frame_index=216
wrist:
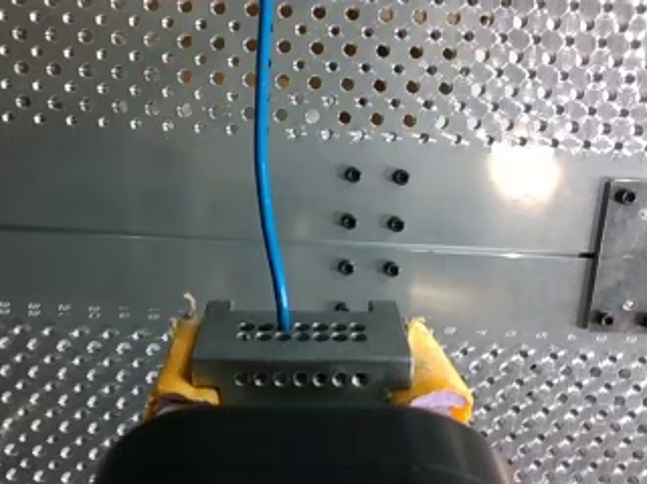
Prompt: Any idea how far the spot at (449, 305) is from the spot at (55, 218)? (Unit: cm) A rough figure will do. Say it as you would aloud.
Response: twenty-six centimetres

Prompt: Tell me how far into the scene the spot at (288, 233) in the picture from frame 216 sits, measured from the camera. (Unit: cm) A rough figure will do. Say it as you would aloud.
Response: thirty-nine centimetres

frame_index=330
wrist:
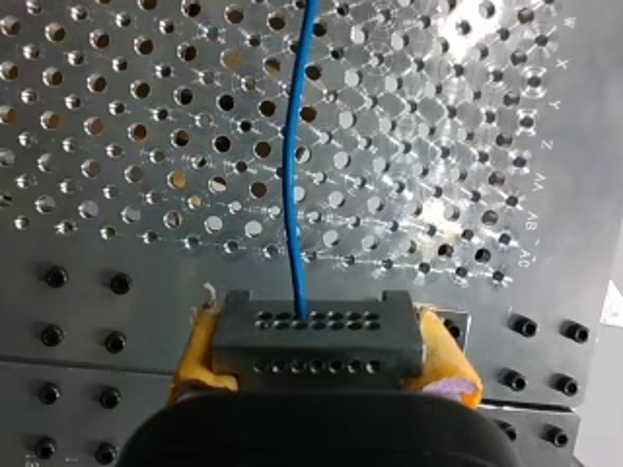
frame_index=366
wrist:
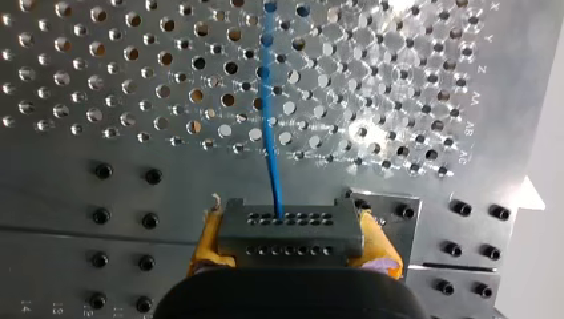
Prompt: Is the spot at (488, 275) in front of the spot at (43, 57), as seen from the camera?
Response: no

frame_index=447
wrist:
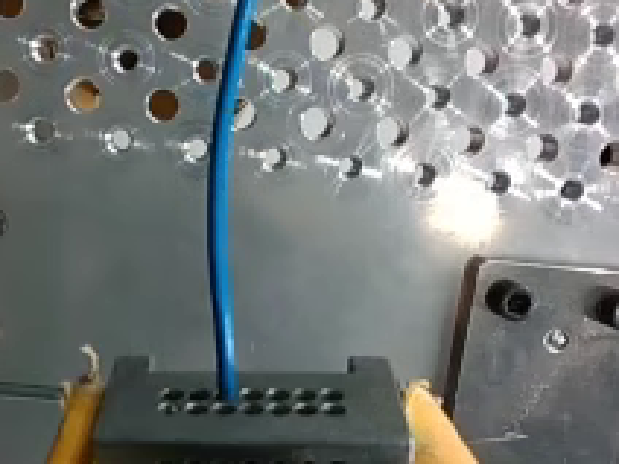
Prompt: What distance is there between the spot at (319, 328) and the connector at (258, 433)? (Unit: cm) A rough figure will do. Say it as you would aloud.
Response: thirteen centimetres

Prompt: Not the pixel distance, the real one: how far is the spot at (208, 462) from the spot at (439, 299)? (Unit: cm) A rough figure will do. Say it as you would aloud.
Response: fourteen centimetres

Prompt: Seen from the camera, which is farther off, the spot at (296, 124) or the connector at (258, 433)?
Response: the spot at (296, 124)

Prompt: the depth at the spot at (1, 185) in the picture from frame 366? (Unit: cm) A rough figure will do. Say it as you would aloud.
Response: twenty-five centimetres

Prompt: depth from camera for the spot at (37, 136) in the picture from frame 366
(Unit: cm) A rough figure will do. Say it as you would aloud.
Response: twenty-five centimetres

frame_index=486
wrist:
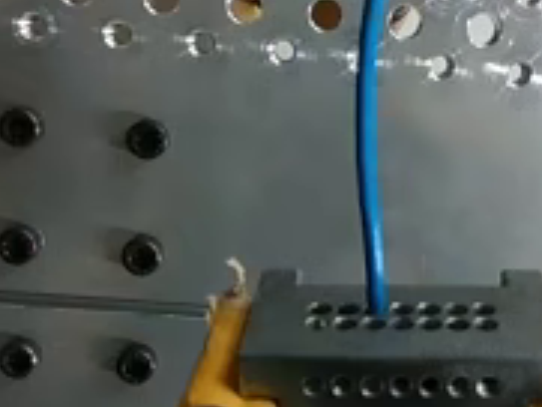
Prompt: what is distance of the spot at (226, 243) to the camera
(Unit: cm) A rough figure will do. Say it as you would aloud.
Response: twenty-four centimetres

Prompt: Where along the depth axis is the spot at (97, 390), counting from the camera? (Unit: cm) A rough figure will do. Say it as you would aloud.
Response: twenty-five centimetres

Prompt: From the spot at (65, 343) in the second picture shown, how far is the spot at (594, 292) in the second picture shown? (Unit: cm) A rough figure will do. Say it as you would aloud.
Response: twenty-eight centimetres

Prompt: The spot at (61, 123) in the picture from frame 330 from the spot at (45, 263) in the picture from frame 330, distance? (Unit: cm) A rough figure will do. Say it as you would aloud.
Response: seven centimetres

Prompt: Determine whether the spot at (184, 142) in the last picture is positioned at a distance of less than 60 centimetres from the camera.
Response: yes

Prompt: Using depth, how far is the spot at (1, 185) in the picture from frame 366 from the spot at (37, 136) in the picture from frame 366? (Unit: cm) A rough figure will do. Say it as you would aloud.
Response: four centimetres

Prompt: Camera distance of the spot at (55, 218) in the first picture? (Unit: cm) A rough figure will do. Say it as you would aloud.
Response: thirty-nine centimetres

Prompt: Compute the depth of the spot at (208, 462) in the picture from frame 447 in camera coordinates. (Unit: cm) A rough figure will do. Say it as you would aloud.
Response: eleven centimetres

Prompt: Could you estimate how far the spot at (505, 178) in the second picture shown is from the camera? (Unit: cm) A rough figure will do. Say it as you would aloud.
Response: thirty centimetres

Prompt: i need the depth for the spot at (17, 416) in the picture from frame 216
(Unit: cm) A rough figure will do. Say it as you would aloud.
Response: forty-one centimetres

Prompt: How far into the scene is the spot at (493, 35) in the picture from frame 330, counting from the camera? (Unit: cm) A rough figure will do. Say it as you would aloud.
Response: twenty-nine centimetres

